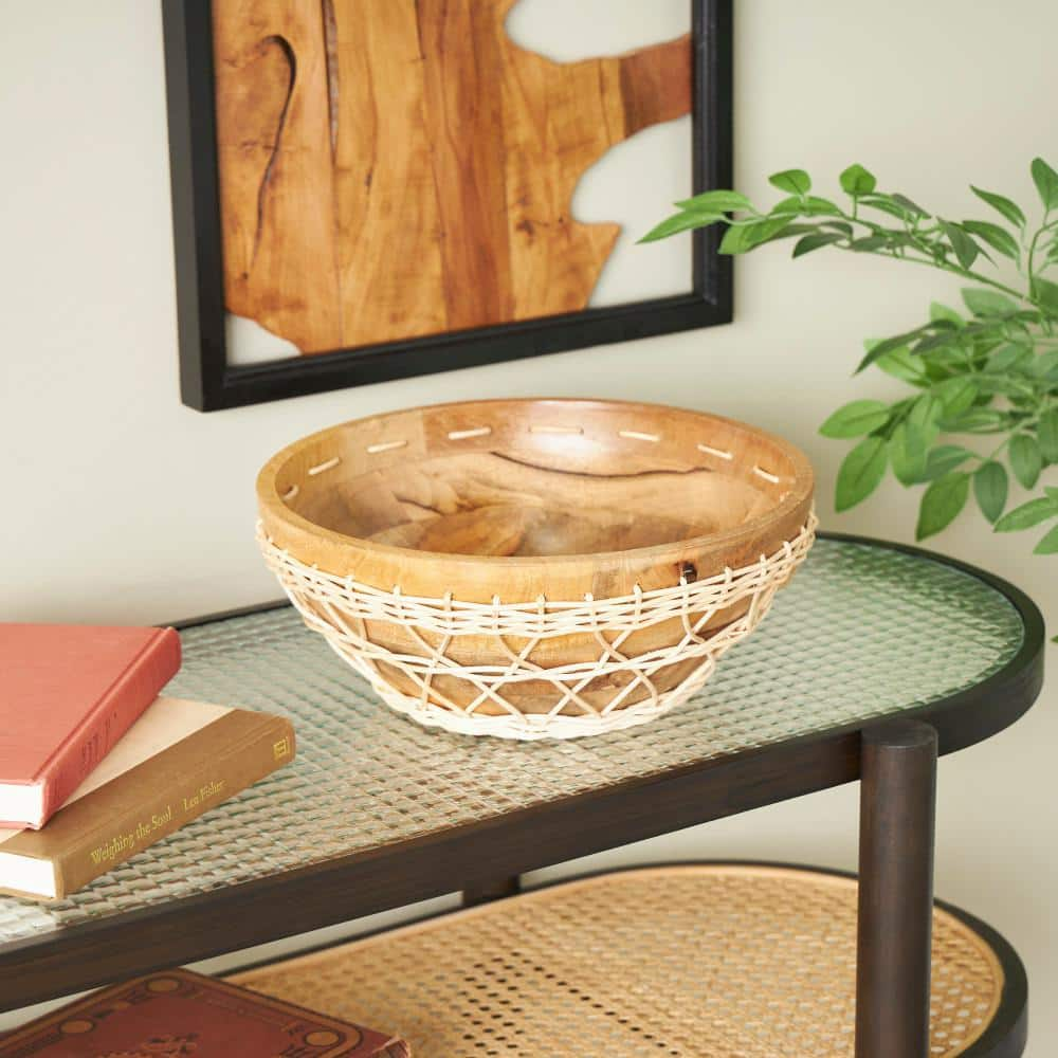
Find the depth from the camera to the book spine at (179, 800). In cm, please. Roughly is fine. ~127cm
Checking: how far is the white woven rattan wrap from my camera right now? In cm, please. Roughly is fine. ~127cm
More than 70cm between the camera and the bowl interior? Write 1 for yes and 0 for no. 1
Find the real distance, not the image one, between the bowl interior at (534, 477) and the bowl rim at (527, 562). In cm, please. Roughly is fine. ~30cm
